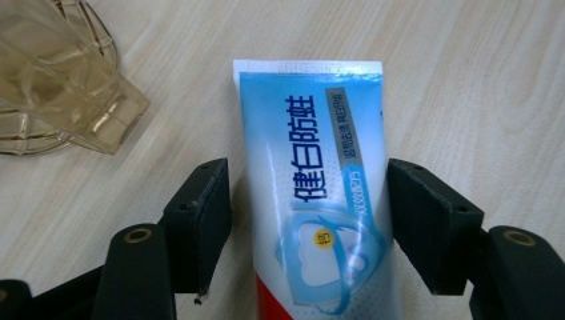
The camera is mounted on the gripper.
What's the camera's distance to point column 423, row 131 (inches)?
4.6 in
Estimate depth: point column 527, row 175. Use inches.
4.5 in
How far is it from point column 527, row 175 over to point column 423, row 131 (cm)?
4.3 cm
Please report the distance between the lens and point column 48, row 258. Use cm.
10.7 cm
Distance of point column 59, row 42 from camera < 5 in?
yep
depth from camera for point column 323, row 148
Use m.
0.100 m
